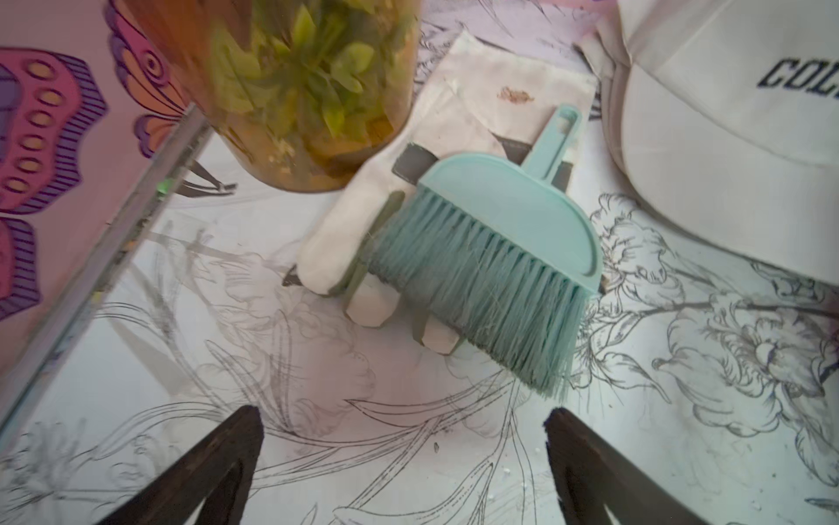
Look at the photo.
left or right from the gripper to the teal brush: right
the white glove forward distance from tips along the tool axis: 20.8 cm
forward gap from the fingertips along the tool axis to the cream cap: 14.1 cm
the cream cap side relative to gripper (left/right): right
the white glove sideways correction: right by 5.9 cm
